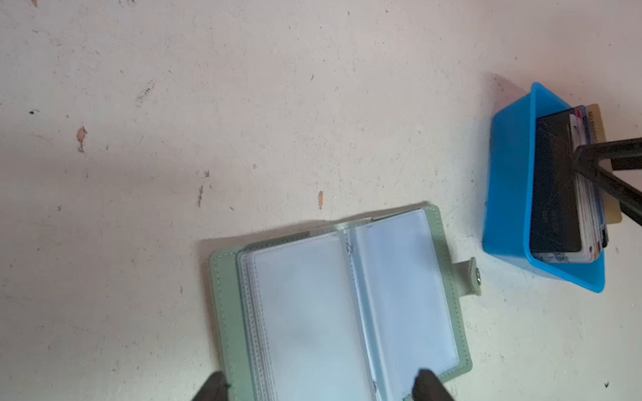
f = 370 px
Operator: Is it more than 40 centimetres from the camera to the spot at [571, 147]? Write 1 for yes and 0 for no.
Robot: 0
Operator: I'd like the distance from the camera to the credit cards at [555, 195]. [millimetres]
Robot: 269 millimetres
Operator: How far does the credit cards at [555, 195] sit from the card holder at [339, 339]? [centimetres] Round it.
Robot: 19 centimetres
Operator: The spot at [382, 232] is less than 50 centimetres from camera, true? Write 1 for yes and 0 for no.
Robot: 1
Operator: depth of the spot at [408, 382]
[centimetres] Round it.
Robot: 22 centimetres
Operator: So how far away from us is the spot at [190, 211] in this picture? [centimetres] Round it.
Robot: 18 centimetres
